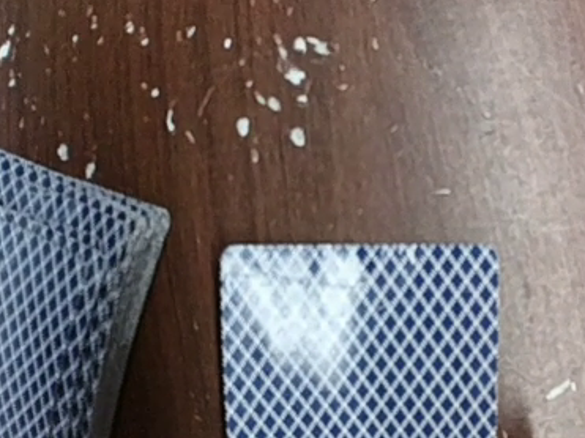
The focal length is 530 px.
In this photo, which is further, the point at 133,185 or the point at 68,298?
the point at 133,185

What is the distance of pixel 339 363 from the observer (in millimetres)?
115

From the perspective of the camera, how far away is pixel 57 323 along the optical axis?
9.8cm

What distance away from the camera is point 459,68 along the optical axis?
119mm

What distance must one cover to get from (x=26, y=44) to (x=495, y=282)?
0.455 feet

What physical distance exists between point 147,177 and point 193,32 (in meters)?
0.038

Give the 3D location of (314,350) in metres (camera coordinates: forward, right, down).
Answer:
(0.115, 0.005, 0.029)

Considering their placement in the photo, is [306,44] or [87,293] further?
[306,44]

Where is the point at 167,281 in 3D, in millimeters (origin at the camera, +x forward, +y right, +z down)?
(123, -30, 14)

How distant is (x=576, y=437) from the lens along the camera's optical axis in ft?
0.353

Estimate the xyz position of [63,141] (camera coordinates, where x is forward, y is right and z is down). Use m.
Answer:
(0.129, -0.060, -0.021)

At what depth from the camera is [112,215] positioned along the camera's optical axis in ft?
0.331

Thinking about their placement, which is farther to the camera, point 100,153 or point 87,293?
point 100,153

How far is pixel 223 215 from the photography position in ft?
0.402

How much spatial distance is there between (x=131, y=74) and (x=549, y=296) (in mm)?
116

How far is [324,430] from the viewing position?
11.4 centimetres

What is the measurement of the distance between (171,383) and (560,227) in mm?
100

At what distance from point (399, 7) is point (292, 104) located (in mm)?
36

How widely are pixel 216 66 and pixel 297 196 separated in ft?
0.124

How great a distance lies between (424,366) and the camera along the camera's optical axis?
0.368 feet

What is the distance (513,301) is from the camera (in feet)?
0.370
